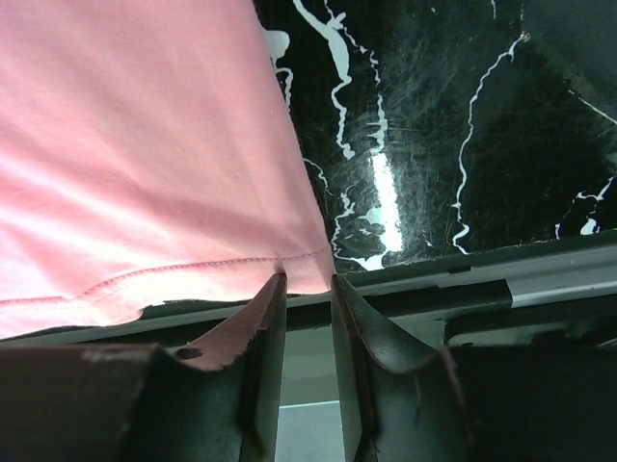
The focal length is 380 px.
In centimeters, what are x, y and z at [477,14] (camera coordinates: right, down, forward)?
(3.8, -5.1, 8.6)

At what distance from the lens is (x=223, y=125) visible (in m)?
0.101

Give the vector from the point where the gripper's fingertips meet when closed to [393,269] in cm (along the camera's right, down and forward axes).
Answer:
(4.2, -0.2, 3.6)

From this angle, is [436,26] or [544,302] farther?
[544,302]

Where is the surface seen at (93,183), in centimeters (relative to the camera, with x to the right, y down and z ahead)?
(-6.6, -1.6, 11.3)

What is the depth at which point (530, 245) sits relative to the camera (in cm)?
16.3

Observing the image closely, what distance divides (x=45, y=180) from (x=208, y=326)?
12.7 cm

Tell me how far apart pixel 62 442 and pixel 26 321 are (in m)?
0.179

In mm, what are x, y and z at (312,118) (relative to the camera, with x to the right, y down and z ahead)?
(0, -33, 106)

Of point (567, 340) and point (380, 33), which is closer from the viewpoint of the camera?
point (380, 33)

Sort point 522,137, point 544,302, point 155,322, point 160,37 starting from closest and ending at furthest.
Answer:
point 160,37 → point 522,137 → point 544,302 → point 155,322

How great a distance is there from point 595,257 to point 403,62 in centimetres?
15.1

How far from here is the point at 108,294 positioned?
147 mm

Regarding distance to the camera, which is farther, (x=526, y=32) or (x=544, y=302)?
(x=544, y=302)

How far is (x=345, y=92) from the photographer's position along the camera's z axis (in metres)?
0.100

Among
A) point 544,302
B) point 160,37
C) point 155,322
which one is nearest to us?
point 160,37

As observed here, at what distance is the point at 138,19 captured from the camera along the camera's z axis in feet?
0.268

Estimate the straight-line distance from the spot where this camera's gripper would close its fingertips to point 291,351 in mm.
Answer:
89

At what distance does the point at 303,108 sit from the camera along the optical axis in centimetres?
10.3

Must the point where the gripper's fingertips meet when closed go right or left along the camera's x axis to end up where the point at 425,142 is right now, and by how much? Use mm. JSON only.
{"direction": "right", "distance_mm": 36}

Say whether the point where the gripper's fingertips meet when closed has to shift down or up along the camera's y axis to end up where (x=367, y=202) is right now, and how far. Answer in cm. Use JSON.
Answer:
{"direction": "up", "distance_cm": 3.1}

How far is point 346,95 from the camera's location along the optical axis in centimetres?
10.1

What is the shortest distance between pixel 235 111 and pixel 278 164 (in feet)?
0.066

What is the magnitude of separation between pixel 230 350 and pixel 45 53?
3.14 inches

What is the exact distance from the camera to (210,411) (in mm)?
52

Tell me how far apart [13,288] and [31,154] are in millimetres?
75

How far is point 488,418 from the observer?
31 mm
